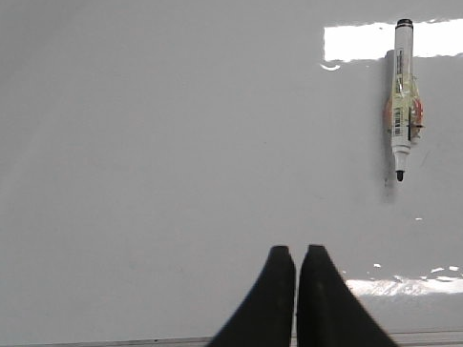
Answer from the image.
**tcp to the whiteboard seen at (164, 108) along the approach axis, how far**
Approx. 0.277 m.

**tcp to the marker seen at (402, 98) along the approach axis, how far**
Approx. 0.256 m.

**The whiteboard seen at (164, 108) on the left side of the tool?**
yes

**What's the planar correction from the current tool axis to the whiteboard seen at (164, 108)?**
Left: 0.105 m; down: 0.034 m.

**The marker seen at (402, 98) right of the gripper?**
yes

